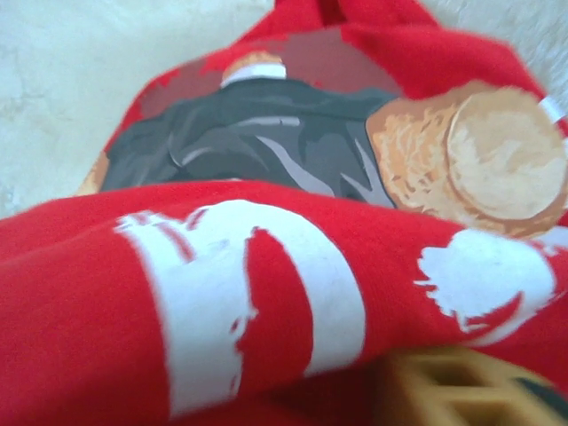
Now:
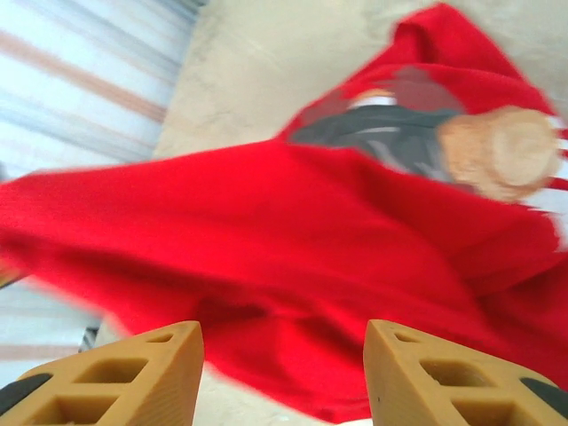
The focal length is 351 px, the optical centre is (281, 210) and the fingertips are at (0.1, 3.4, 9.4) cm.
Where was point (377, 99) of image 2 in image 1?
[264, 70]
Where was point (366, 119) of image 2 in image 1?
[248, 103]
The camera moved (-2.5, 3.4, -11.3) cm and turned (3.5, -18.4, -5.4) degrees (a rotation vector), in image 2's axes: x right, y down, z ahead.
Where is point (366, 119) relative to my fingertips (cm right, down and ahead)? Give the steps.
In image 1: (248, 103)
Lens distortion: small
Without the rotation = (248, 103) rotated by (-3.5, 18.4, 5.4) degrees = (371, 126)
Shift in y = 126 − 119 = 7 px, too small to triangulate
Estimated depth ≈ 27.7 cm
Right of the camera = (x − centre x) × depth ÷ focal length = (366 − 281) × 27.7 ÷ 351 = 6.7 cm
Down from the camera = (y − centre y) × depth ÷ focal length = (119 − 210) × 27.7 ÷ 351 = -7.2 cm
Offset = (right, down, depth) − fingertips = (6.7, -7.2, 27.7) − (0.1, 3.4, 9.4) = (6.6, -10.6, 18.3) cm
Is that point where the fingertips would close? no
